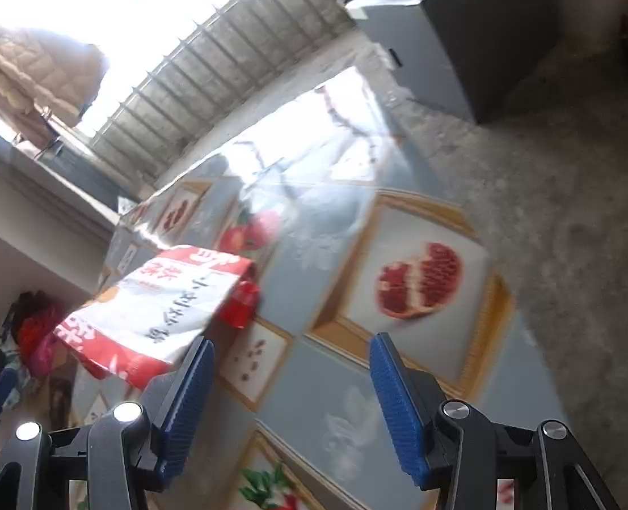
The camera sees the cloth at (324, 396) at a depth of 206 mm.
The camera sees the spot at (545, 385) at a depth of 137 mm.
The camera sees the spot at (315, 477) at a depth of 178 mm.
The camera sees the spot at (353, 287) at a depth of 238 mm.
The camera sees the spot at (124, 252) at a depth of 568 mm.
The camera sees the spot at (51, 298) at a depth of 1099 mm.
